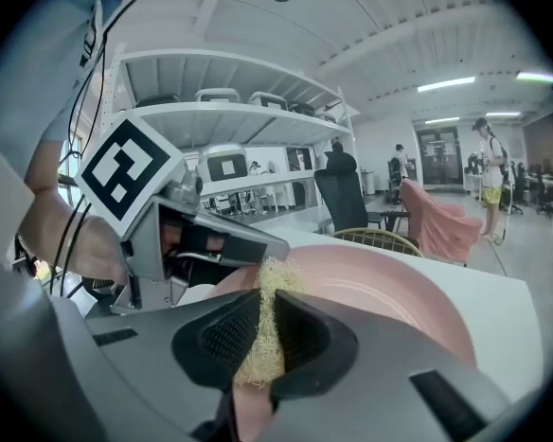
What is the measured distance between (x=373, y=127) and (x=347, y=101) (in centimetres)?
170.7

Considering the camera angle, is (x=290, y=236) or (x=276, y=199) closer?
(x=290, y=236)

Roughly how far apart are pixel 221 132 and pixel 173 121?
399 millimetres

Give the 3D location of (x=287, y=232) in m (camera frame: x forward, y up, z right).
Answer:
(0.612, -0.049, 0.047)

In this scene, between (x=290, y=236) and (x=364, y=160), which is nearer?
(x=290, y=236)

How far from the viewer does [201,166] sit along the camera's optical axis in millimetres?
749

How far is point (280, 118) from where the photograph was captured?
2.824ft

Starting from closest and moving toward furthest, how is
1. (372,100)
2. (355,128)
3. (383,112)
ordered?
(372,100), (383,112), (355,128)

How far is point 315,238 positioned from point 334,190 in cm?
61.7

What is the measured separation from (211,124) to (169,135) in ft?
0.97

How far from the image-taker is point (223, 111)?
625 millimetres

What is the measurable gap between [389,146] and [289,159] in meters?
3.27

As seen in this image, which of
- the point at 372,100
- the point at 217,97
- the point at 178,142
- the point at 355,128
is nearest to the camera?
the point at 217,97

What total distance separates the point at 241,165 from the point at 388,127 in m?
5.17

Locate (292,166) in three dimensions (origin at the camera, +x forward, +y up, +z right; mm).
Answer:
(3874, 1546, 446)

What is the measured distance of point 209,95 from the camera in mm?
664

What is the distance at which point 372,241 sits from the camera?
0.51 meters

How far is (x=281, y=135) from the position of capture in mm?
1246

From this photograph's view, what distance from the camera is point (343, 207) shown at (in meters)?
0.98

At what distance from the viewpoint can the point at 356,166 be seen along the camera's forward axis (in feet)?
3.46

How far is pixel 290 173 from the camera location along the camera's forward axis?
90.1cm

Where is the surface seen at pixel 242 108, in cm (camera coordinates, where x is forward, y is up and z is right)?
(66.6, 63.3, -18.3)
